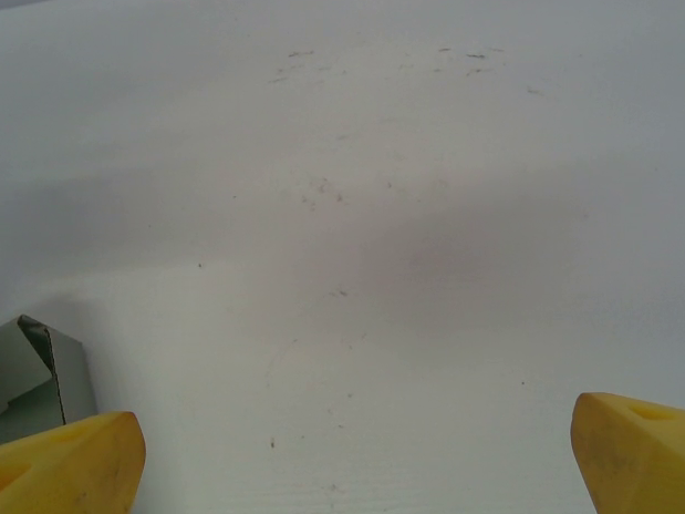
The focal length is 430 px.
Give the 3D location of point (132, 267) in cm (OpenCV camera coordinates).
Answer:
(-14.7, 0.7, 30.1)

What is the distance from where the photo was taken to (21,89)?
0.397 metres

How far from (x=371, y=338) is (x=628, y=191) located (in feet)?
0.601

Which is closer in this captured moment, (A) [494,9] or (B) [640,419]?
(B) [640,419]

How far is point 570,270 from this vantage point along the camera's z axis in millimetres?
252

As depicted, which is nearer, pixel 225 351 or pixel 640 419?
pixel 640 419

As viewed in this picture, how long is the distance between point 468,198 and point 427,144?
0.168 ft

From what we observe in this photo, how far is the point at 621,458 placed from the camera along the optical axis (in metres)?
0.077

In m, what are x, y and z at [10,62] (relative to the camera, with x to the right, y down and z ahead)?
(-0.320, -0.187, 0.413)

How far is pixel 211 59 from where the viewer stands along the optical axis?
37.2 cm

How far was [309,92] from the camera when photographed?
0.339 metres

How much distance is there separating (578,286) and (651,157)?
0.336 ft

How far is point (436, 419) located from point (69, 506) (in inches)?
7.58

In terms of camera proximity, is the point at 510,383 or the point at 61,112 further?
the point at 61,112

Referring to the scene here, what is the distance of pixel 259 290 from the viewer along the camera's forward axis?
27.8 cm

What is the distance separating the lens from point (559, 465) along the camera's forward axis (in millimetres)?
214

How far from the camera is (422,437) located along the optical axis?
230 millimetres

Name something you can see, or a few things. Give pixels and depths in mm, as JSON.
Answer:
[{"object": "box", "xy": [29, 374], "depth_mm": 257}]
